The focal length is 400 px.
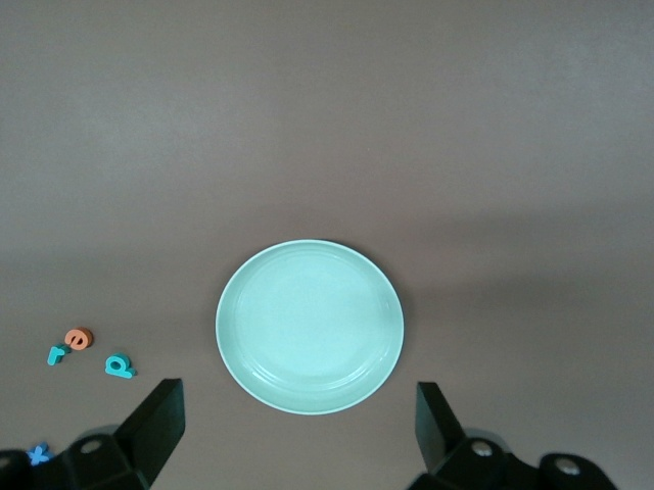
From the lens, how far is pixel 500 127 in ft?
1.288

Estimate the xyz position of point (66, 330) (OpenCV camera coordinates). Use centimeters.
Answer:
(-30.4, 9.7, 45.4)

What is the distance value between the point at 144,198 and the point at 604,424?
22.73 inches

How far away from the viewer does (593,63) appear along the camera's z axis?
0.378m

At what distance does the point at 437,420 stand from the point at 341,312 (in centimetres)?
31.6

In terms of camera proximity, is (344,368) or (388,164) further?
(344,368)

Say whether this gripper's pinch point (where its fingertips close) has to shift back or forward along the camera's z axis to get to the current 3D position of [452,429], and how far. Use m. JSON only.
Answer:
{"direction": "back", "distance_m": 0.049}

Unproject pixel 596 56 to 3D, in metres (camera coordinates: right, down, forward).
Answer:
(0.257, -0.183, 0.377)

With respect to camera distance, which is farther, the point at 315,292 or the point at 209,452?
the point at 209,452

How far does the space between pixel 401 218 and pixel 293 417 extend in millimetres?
264

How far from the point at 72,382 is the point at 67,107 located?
0.314 meters

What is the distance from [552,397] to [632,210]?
0.732 feet

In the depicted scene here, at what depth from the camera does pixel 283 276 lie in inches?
16.82

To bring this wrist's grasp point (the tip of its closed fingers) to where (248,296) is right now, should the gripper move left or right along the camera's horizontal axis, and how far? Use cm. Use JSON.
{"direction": "left", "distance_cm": 7.7}

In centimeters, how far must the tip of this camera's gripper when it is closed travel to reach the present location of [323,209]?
27.0

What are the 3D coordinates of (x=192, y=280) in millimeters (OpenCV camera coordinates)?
(-151, 37, 436)

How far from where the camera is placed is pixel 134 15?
0.383 metres

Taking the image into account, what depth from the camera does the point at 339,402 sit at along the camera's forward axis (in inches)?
17.22

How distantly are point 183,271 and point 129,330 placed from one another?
3.90 inches

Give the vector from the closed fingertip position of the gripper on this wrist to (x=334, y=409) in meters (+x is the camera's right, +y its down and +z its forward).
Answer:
(0.016, 0.120, 0.271)

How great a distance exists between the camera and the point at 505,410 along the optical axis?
0.455m

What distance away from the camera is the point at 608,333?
432 millimetres

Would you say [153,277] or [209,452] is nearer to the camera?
[153,277]

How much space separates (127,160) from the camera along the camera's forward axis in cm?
41.2

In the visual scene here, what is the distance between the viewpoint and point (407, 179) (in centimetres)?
40.6
